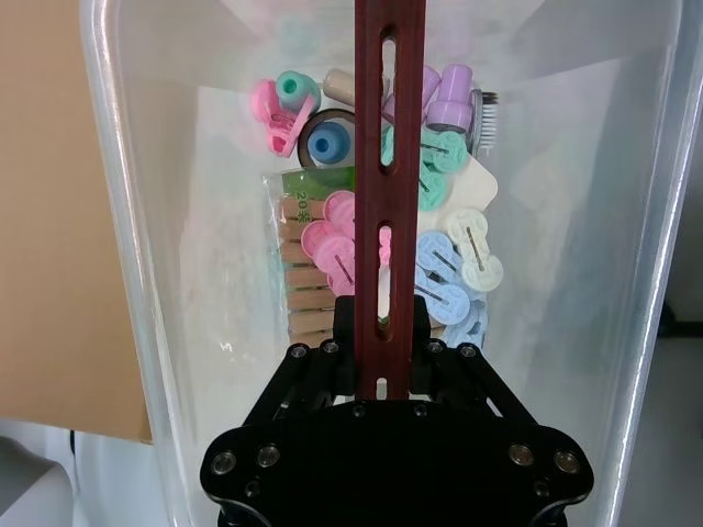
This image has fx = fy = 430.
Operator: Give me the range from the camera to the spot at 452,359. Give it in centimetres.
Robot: 15.0 centimetres
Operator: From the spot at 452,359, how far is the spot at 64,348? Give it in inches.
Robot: 16.2 inches
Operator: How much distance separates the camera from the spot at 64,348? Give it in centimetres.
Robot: 41.3 centimetres
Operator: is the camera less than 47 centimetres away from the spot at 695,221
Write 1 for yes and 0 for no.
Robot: 0
